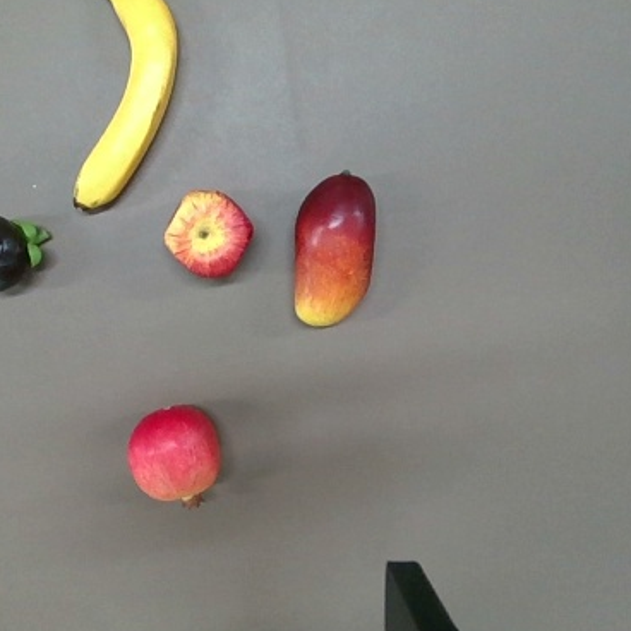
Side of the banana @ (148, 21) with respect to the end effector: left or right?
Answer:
Looks like left.
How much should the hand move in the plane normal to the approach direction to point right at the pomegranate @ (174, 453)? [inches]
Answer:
It's 1.5 in left and 2.8 in down in the gripper's frame.
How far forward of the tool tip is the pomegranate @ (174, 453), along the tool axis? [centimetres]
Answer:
That'd be 36.3 cm.
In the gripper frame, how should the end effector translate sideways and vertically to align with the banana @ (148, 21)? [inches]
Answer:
To center the banana @ (148, 21) on the tool axis, the gripper moves 2.2 in left and 10.4 in up.
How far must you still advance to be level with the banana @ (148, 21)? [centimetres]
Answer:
Roughly 36.0 cm.
